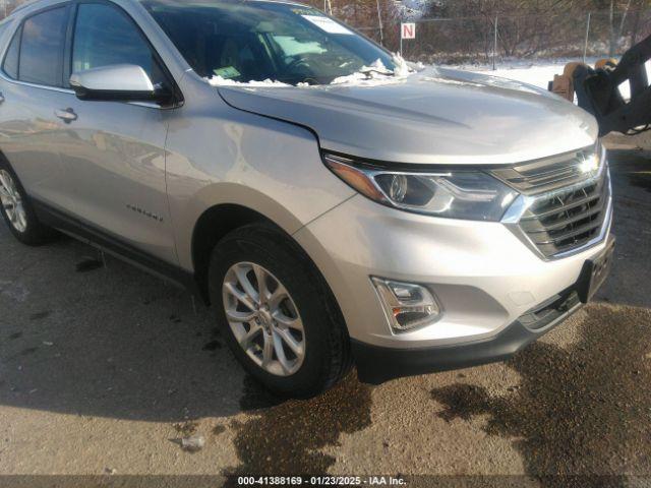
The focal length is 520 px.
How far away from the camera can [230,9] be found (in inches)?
117

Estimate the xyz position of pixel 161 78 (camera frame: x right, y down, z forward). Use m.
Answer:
(-0.78, -0.78, 2.47)

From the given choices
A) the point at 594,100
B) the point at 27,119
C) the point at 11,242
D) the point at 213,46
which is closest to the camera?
the point at 213,46

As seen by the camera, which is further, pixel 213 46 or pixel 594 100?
pixel 594 100

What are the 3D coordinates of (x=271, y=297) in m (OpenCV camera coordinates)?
(-0.23, 0.22, 2.19)

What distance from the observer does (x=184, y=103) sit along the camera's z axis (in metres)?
2.34

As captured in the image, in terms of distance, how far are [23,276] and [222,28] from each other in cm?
235

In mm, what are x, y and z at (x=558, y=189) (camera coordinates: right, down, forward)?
(870, -203, 1953)

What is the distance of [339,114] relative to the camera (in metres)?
1.97

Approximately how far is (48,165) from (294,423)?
2.33 metres

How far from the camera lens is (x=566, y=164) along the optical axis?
203cm

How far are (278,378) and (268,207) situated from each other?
0.80m

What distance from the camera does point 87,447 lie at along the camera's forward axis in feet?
7.20

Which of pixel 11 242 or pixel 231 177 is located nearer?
pixel 231 177

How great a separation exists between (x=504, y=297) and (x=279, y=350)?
98 cm

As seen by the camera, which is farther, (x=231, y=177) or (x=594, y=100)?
(x=594, y=100)

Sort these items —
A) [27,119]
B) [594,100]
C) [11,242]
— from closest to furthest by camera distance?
1. [27,119]
2. [11,242]
3. [594,100]

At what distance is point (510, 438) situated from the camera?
85.3 inches

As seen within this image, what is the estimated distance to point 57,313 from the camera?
324 cm

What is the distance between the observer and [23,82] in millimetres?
3543

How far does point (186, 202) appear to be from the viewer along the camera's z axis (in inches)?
92.0

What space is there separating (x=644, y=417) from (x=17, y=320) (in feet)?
11.1

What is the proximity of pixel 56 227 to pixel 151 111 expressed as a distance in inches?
63.6
